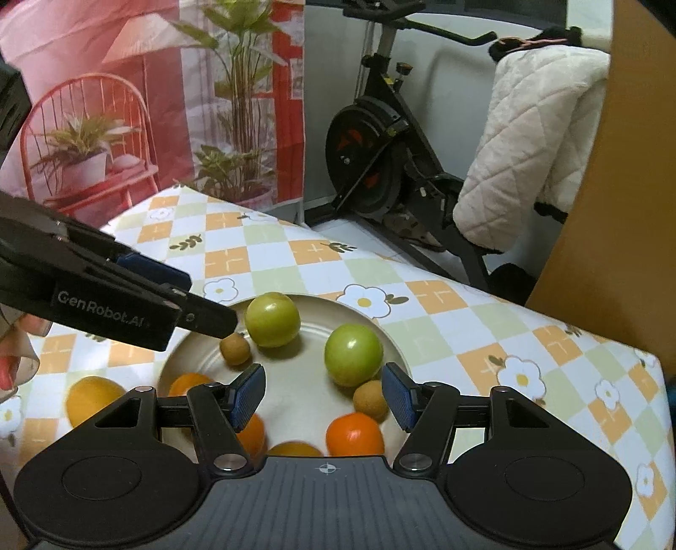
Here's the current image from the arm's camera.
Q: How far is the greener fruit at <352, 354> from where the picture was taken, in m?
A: 0.23 meters
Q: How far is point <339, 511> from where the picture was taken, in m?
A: 0.04 meters
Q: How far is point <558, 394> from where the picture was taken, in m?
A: 0.24 meters
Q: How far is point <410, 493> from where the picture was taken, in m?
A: 0.05 meters
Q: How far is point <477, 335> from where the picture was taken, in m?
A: 0.30 meters
